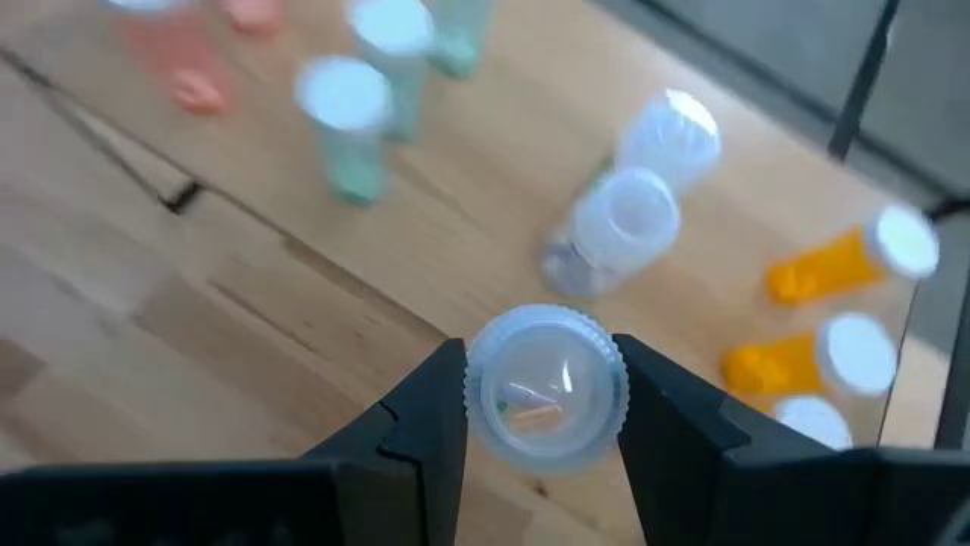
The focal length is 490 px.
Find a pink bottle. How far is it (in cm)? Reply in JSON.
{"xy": [159, 21], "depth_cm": 21.5}
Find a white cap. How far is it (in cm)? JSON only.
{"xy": [854, 343], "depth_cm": 16.2}
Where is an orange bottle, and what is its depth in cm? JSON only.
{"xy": [887, 249], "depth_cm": 17.7}
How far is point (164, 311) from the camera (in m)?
0.313
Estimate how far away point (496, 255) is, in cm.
21.3
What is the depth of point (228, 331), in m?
0.317
